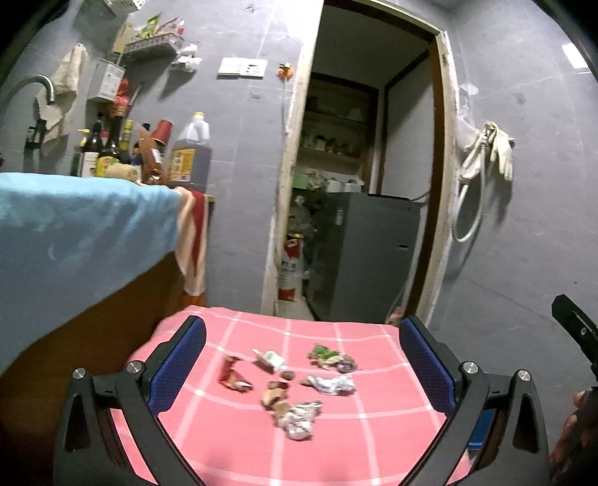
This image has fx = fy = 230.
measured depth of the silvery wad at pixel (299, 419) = 20 centimeters.
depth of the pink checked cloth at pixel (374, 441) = 19 centimeters.
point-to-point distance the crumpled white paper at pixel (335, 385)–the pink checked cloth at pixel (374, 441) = 11 centimeters.
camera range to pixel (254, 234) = 77 centimeters.
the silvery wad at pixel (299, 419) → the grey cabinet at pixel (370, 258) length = 111 centimeters.
